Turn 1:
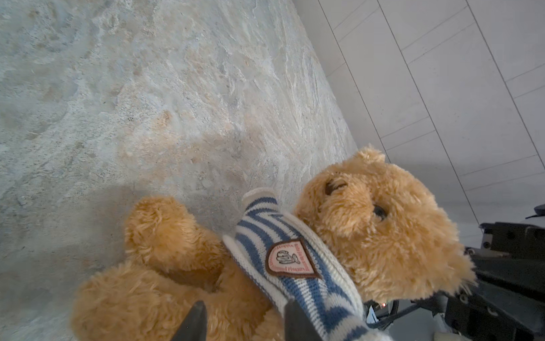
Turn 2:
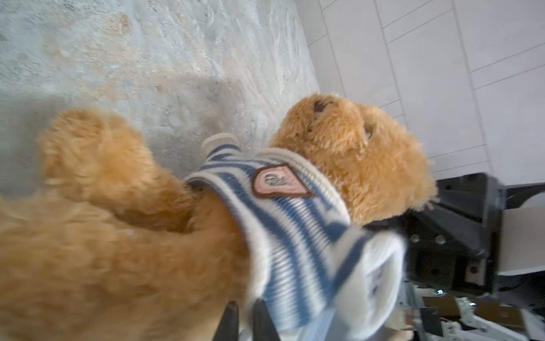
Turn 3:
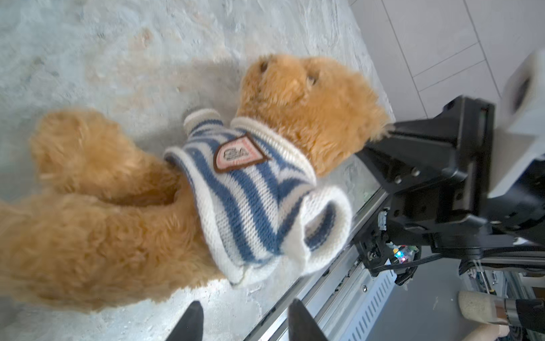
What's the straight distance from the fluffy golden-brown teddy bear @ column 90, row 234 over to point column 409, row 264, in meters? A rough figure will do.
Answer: 0.48 m.
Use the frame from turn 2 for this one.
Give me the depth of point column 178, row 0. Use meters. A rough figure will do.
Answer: 0.28 m.
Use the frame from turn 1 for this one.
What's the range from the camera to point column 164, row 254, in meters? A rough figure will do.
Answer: 0.18 m.
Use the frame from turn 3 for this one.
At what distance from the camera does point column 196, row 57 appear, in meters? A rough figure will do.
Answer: 0.27 m.
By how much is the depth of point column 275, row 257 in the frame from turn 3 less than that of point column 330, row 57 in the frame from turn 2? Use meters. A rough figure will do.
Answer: 0.57 m.
